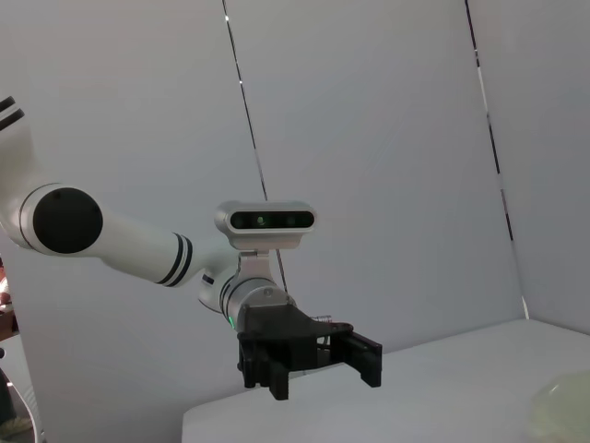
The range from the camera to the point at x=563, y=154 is 31 inches.
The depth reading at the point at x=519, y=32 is 33 inches.
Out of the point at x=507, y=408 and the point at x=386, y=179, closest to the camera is the point at x=507, y=408.
